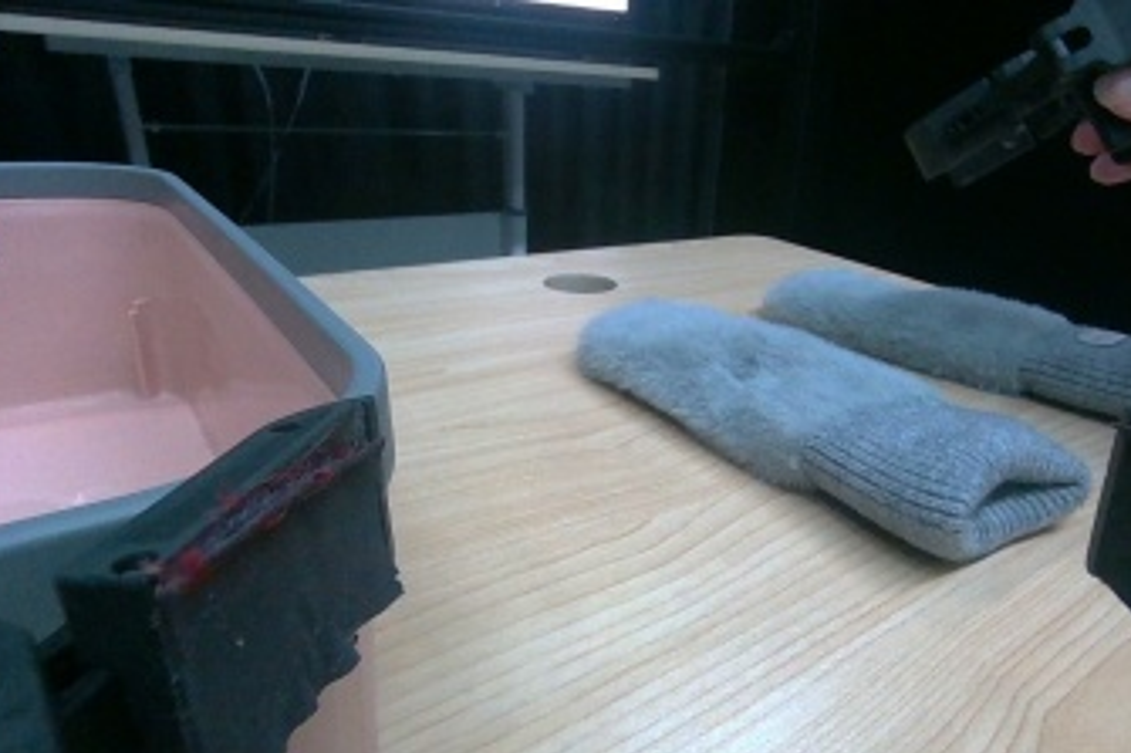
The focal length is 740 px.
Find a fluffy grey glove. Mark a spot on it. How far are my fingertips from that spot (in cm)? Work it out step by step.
Where the fingertips would meet: pixel (734, 454), depth ≈ 11.4 cm
Fluffy grey glove: pixel (805, 410), depth ≈ 27.0 cm
Ahead = object depth - fingertip depth = 27.0 - 11.4 = 15.6 cm
Right of the fingertips ≈ 3.9 cm
Down from the fingertips ≈ -0.6 cm
Distance = sqrt(ahead^2 + right^2 + down^2) = sqrt(15.6^2 + 3.9^2 + (-0.6)^2) = 16.1 cm
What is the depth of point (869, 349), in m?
0.40
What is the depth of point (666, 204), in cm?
121.9
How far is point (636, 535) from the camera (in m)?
0.23
